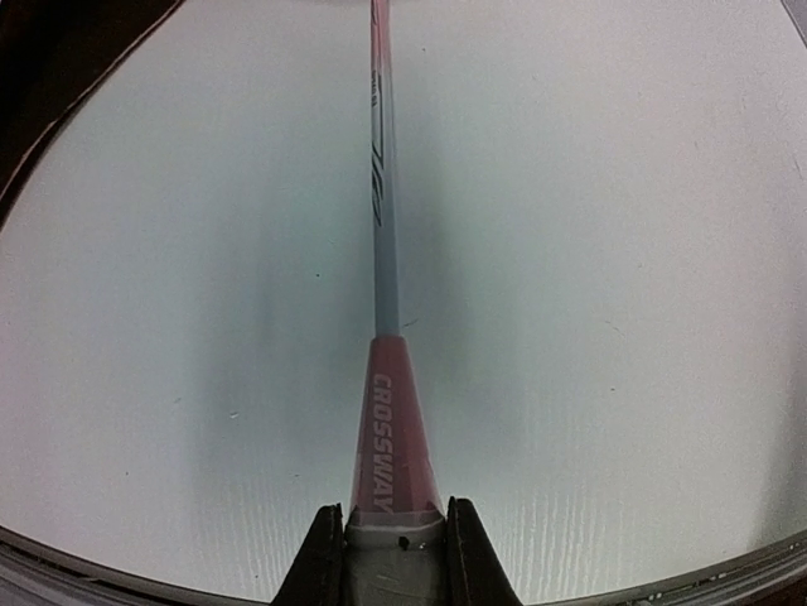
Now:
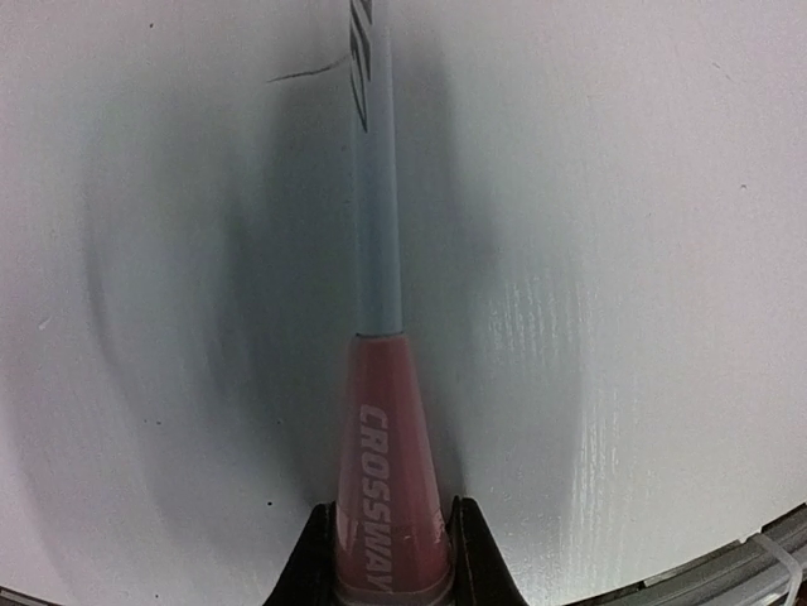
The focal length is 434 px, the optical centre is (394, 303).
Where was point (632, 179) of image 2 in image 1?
[541, 389]
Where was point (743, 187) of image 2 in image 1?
[611, 391]
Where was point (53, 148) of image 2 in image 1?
[258, 324]
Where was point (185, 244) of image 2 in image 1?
[332, 394]
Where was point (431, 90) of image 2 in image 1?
[452, 343]
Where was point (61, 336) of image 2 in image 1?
[248, 422]
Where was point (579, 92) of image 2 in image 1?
[521, 347]
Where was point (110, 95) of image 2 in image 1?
[296, 308]
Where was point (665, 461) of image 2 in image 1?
[551, 529]
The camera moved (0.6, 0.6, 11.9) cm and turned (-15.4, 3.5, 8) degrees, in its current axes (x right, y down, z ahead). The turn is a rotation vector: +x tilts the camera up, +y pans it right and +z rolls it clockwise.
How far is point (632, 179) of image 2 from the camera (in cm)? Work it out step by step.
Match in image 1: (541, 389)
Lens distortion: too large to triangulate
Estimated depth ≈ 8.6 cm
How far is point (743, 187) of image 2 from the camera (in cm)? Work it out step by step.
Match in image 1: (611, 391)
Lens distortion: too large to triangulate
Estimated depth ≈ 8.6 cm
